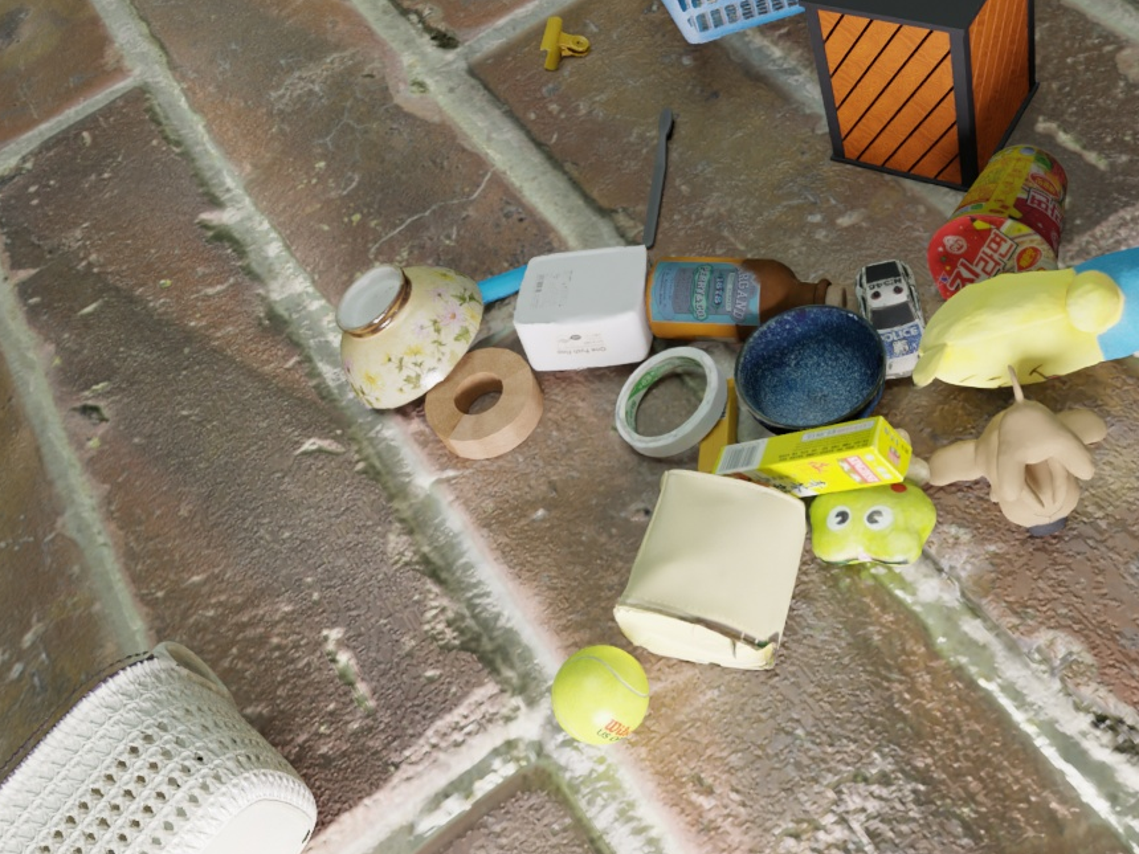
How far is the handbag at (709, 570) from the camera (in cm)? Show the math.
Endpoints: (734, 478), (688, 662)
Actual size ≈ 13.1 cm
Size in pixels = sqrt((734 - 688)^2 + (662 - 478)^2) = 190 px
Focal length ≈ 1220 px
Depth = focal length * actual size / size in pixels = 1220 * 13.1 / 190 = 84.1 cm
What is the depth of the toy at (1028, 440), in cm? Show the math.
Endpoints: (931, 454), (1060, 526)
Actual size ≈ 10.0 cm
Size in pixels = sqrt((1060 - 931)^2 + (526 - 454)^2) = 148 px
Depth = focal length * actual size / size in pixels = 1220 * 10.0 / 148 = 82.4 cm
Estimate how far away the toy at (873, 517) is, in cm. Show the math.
Endpoints: (809, 520), (937, 520)
Actual size ≈ 9.1 cm
Size in pixels = 937 - 809 = 128 px
Depth = focal length * actual size / size in pixels = 1220 * 9.1 / 128 = 86.7 cm
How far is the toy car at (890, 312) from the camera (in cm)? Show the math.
Endpoints: (879, 261), (906, 377)
Actual size ≈ 9.3 cm
Size in pixels = sqrt((906 - 879)^2 + (377 - 261)^2) = 119 px
Depth = focal length * actual size / size in pixels = 1220 * 9.3 / 119 = 95.3 cm
